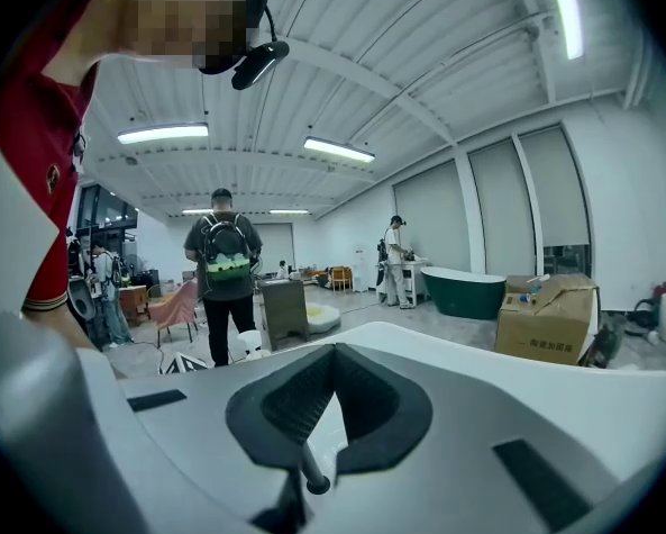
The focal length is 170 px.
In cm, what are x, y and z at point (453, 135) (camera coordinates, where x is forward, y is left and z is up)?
(202.2, -201.8, 218.7)

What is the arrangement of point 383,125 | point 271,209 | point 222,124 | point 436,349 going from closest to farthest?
point 436,349
point 222,124
point 383,125
point 271,209

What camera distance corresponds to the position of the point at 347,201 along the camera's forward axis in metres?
5.226

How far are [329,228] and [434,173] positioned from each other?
12.382ft

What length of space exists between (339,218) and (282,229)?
1.947 meters

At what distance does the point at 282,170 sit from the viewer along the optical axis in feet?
10.717

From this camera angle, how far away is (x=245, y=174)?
3.210 meters

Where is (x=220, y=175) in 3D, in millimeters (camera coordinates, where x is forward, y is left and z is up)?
(3024, 2459, 1964)

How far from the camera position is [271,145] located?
238.5 centimetres

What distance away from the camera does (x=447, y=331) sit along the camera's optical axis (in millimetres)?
1824

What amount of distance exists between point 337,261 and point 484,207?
4556mm

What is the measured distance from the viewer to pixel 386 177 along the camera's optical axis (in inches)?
137.03

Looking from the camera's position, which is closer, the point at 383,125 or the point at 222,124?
the point at 222,124

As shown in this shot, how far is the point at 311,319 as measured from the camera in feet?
7.484

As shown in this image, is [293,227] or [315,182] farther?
[293,227]

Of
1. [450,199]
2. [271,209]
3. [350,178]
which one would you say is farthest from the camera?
[271,209]

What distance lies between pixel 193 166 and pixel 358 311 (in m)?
4.245

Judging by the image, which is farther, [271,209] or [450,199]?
[271,209]

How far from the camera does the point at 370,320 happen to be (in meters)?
2.553

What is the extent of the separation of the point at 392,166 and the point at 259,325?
4141 millimetres

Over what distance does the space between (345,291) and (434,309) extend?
8.380ft

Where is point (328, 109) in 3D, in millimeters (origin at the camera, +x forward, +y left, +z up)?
(1774, 65, 2117)

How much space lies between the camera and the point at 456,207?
8.466ft
